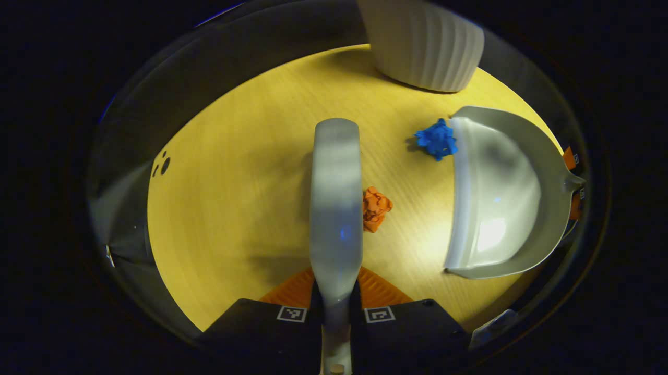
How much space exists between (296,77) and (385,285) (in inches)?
13.74

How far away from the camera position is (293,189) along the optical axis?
18.0 cm

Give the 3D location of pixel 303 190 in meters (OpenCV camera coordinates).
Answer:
(-0.031, 0.000, 0.177)

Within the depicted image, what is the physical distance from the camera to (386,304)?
2.77 inches

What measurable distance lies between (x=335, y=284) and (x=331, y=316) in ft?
0.10

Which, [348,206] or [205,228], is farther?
[205,228]

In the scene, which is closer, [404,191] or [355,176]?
[355,176]

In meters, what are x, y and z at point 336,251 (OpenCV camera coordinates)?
(0.002, 0.039, 0.088)

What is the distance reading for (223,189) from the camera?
0.20 metres

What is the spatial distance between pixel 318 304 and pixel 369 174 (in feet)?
0.48

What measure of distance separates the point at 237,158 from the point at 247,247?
13.6 centimetres

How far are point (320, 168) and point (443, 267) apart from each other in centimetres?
17.5

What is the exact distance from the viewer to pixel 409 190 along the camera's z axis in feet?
0.55

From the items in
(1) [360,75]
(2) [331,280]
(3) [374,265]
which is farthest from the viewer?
(1) [360,75]

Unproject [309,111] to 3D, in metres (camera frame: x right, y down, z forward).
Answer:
(-0.033, -0.125, 0.206)

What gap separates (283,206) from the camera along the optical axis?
0.579ft

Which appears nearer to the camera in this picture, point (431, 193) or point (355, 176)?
point (355, 176)

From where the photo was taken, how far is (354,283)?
0.294 ft

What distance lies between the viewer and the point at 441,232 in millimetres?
146

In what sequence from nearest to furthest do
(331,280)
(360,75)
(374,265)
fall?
(331,280) < (374,265) < (360,75)

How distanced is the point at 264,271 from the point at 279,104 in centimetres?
26.6

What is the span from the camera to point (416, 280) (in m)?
0.14

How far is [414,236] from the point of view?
151mm
